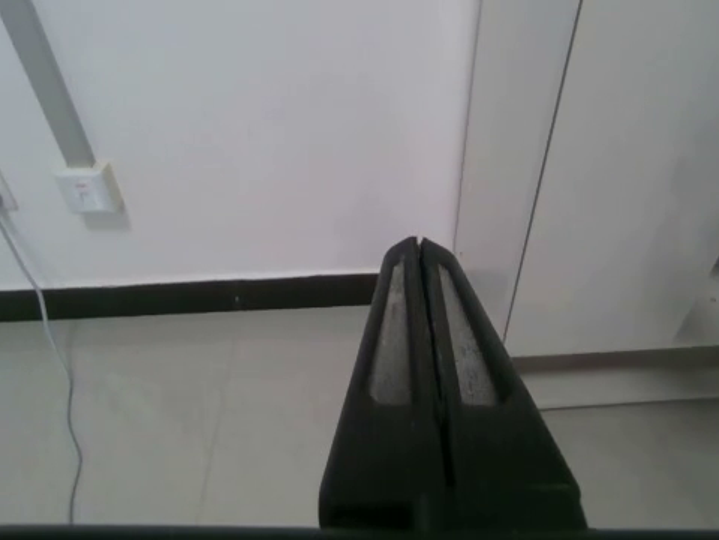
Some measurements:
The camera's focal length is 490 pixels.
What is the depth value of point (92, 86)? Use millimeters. 636
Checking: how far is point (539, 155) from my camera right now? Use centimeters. 44.8
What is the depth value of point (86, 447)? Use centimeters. 68.8
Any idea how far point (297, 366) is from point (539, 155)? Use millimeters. 495
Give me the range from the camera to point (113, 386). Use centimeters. 75.5
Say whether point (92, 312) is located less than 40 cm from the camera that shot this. No.
